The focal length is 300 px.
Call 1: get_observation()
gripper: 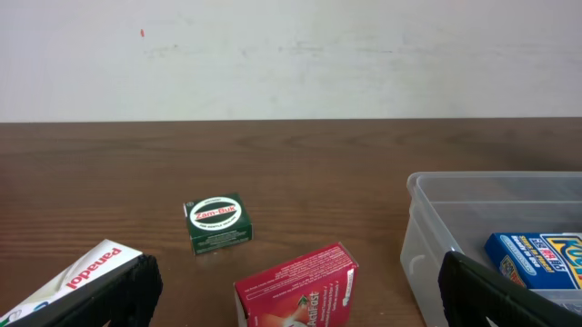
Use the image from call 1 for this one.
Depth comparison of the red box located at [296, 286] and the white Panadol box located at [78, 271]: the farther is the white Panadol box.
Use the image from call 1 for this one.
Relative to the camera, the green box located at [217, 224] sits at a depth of 31.3 cm.
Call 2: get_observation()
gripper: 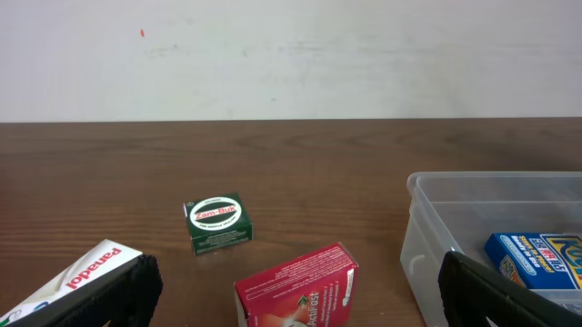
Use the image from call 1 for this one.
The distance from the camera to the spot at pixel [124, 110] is 58.3 cm.
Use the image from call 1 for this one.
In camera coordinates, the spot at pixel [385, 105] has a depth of 62.0 cm.
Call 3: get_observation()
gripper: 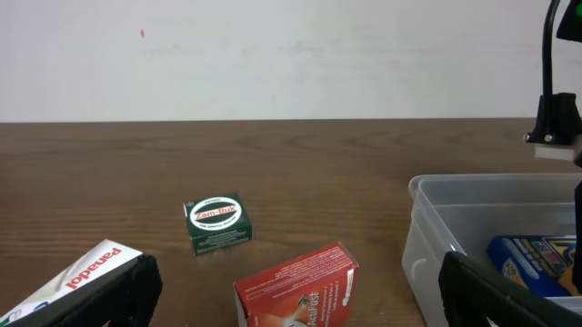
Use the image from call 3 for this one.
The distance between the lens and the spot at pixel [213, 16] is 51.2 cm.
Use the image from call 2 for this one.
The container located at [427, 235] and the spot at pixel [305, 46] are 43.3 cm apart.
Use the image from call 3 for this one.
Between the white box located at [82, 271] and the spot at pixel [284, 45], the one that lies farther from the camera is the spot at pixel [284, 45].
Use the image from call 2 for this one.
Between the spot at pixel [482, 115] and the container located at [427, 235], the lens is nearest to the container located at [427, 235].
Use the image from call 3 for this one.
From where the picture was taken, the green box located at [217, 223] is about 31.3 cm away.
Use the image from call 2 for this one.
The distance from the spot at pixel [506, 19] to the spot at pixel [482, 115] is 19.6 cm.
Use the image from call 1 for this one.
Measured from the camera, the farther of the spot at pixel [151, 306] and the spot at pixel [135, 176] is the spot at pixel [135, 176].
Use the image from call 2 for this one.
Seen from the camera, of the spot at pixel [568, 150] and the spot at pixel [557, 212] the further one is the spot at pixel [568, 150].
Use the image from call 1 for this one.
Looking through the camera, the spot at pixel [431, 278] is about 22.7 cm away.
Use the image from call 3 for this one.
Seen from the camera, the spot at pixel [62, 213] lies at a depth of 35.5 cm.
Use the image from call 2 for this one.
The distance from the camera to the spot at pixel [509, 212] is 30.0 cm.
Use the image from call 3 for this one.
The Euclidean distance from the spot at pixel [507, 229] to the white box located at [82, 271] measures 41.6 cm.
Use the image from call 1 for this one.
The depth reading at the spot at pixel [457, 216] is 29.4 cm.
